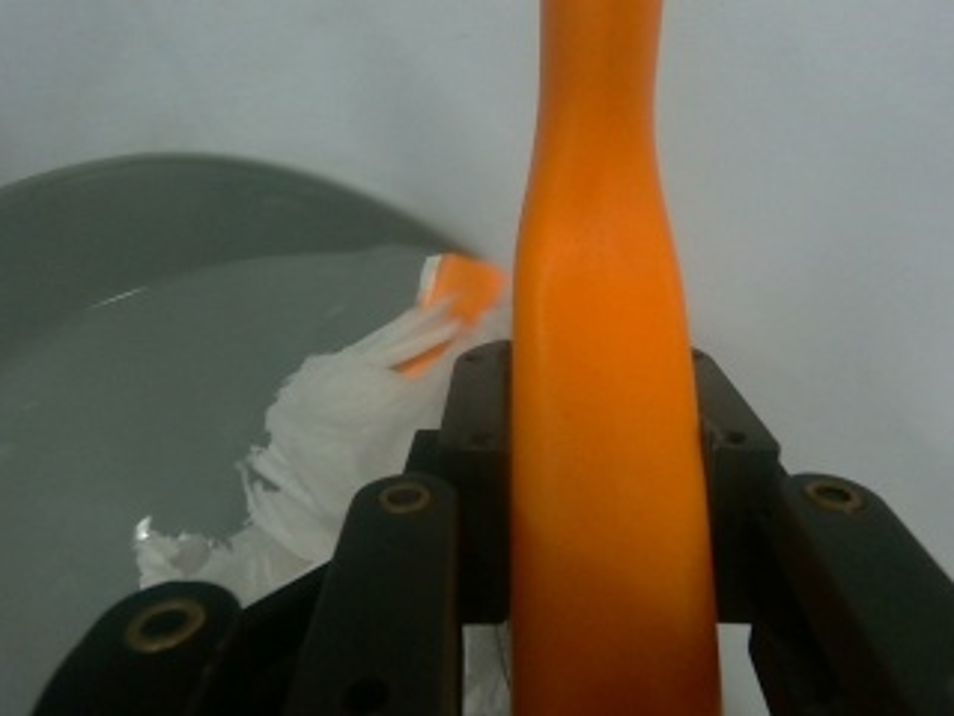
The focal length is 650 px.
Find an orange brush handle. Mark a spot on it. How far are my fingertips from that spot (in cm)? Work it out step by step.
Where the fingertips would meet: at (571, 395), depth ≈ 11.2 cm
Orange brush handle: at (615, 654), depth ≈ 6.9 cm
Ahead = object depth - fingertip depth = 6.9 - 11.2 = -4.3 cm
Right of the fingertips ≈ 0.1 cm
Down from the fingertips ≈ 2.5 cm
Distance = √(ahead² + right² + down²) = √((-4.3)² + 0.1² + 2.5²) = 5.0 cm
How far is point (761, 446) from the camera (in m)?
0.08
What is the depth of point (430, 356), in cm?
16.4
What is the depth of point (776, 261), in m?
0.16
